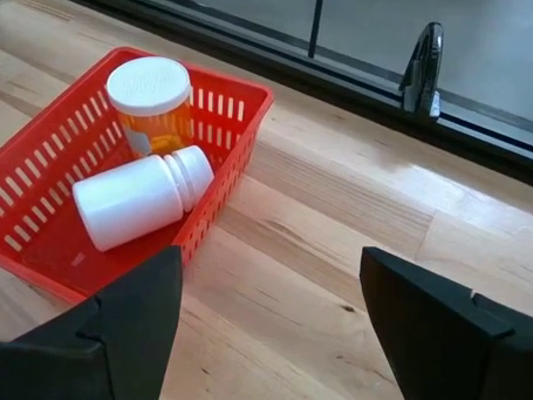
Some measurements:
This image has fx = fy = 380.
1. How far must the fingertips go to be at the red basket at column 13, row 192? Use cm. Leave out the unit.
16
